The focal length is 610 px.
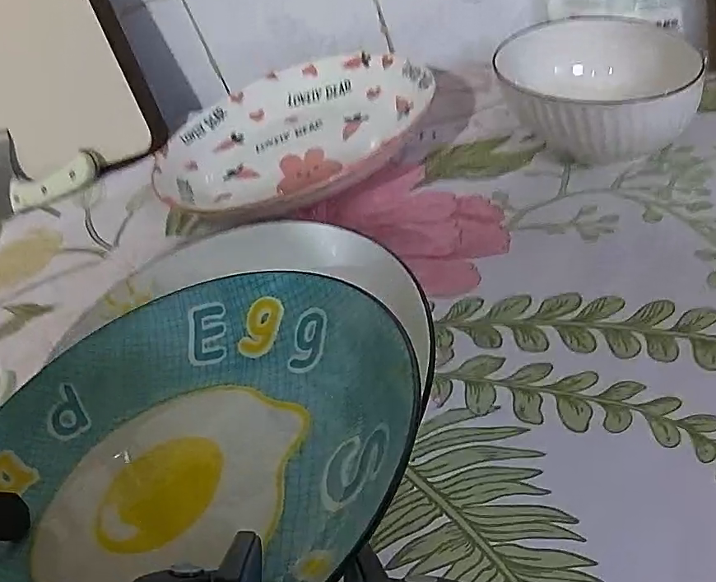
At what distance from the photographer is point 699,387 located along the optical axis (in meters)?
0.211

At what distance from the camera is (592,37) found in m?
0.341

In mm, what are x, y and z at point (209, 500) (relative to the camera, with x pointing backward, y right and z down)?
(-183, -47, 66)

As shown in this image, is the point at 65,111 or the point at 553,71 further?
the point at 65,111

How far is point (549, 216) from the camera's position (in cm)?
30.6

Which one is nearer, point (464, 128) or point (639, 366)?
point (639, 366)

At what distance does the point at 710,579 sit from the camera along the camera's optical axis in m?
0.158

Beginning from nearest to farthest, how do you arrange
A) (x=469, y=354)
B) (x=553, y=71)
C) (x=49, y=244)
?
(x=469, y=354) < (x=553, y=71) < (x=49, y=244)

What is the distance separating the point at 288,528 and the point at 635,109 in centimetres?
24.2

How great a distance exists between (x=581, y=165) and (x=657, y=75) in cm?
7.8

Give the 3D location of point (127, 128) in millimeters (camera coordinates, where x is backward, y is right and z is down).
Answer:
(-496, -195, -148)

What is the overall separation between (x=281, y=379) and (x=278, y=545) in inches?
2.63

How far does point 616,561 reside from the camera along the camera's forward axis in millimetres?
173

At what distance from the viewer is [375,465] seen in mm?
152

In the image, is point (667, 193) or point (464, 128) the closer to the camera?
point (667, 193)

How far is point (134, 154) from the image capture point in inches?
20.06

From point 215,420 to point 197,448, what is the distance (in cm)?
1.2

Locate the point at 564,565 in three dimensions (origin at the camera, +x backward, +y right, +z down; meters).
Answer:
(-0.178, 0.070, 0.086)

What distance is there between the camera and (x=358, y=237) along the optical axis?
9.74 inches

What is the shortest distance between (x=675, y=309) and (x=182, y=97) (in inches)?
17.99

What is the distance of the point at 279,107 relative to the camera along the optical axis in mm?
471

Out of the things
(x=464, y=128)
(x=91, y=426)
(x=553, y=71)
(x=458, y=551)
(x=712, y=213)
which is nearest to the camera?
(x=458, y=551)

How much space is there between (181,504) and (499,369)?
13.6 centimetres
